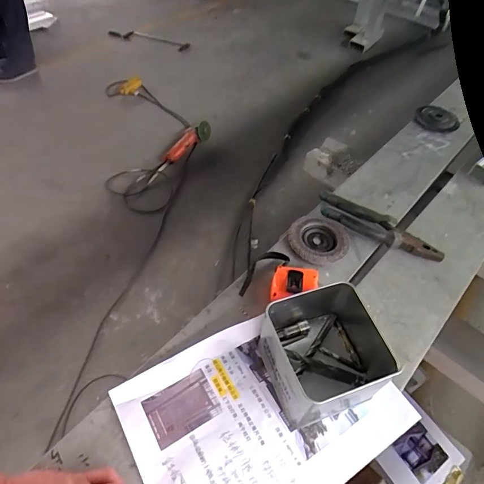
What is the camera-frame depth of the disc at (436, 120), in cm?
81.7
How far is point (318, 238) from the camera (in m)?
0.558
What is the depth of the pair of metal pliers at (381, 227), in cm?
58.7
